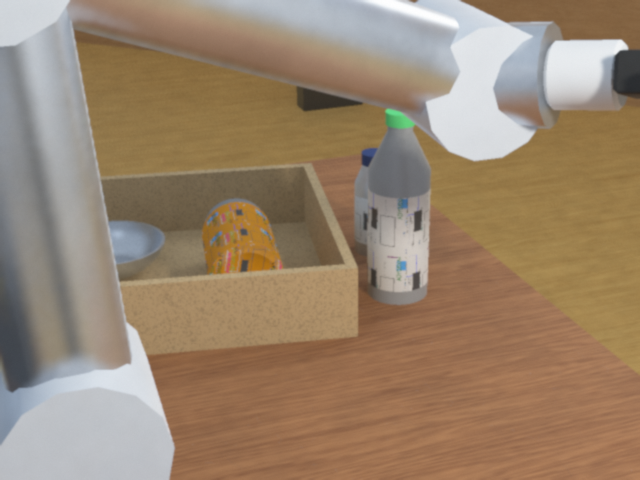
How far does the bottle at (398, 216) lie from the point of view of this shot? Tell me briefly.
Depth: 110.1cm.
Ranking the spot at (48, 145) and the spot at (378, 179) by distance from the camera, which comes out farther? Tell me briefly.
The spot at (378, 179).
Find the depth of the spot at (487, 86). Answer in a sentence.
I'd estimate 77.8cm.
